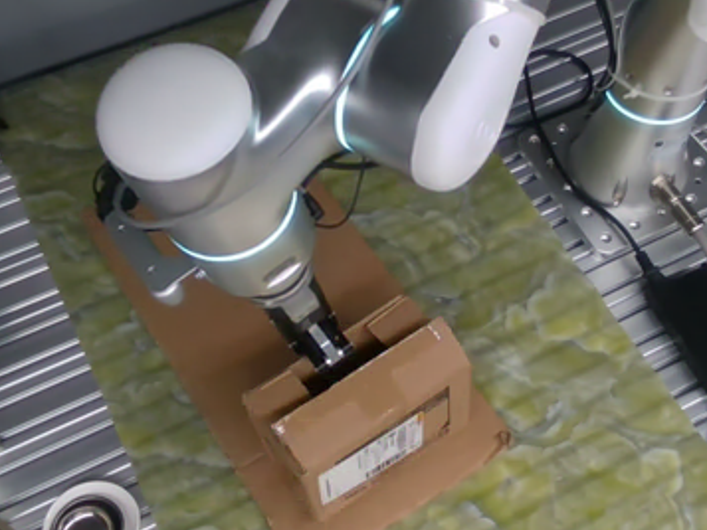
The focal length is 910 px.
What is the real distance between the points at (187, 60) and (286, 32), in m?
0.080
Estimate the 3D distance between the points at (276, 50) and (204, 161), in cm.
8.4
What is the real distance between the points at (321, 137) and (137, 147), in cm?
13.0
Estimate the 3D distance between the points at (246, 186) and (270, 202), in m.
0.037
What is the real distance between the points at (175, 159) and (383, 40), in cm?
14.9
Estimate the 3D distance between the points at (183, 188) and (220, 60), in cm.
8.2
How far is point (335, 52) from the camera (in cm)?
56.5
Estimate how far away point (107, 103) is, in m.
0.508
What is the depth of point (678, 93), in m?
1.034
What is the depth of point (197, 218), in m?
0.587
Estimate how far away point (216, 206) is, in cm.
58.0
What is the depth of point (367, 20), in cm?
57.3
